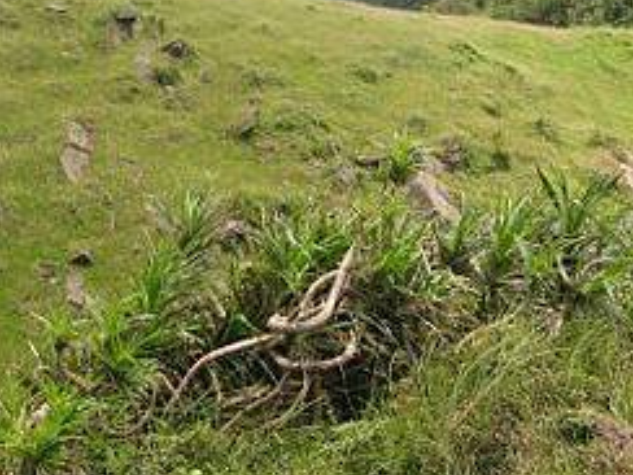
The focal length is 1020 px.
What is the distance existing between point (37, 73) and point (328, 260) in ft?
93.4

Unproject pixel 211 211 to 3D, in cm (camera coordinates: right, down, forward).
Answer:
(-82, -20, 791)

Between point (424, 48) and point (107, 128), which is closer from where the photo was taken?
point (107, 128)

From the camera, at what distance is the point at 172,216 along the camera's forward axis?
804 cm

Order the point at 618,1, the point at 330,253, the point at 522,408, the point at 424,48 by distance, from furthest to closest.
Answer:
the point at 618,1 → the point at 424,48 → the point at 330,253 → the point at 522,408

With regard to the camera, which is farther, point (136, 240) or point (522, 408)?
point (136, 240)

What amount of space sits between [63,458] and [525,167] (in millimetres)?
25939

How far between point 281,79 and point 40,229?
10.5 m

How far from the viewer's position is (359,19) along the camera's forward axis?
1577 inches

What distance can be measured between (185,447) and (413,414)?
145 cm

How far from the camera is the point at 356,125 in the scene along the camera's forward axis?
3206 centimetres

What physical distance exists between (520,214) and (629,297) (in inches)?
40.9

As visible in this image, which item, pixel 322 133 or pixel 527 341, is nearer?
pixel 527 341

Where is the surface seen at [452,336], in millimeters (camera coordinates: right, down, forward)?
(938, 673, 7338)

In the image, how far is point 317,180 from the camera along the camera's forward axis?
95.7 feet

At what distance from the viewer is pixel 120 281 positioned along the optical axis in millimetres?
25617

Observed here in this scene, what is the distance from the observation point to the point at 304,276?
24.3ft

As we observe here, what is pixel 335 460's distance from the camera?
6155mm

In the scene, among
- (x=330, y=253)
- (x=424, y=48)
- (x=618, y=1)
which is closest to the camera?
(x=330, y=253)

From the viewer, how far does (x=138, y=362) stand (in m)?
6.70

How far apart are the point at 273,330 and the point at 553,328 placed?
1905mm

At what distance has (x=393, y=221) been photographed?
319 inches

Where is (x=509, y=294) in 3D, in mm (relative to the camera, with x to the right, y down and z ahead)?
(1433, 411, 7868)
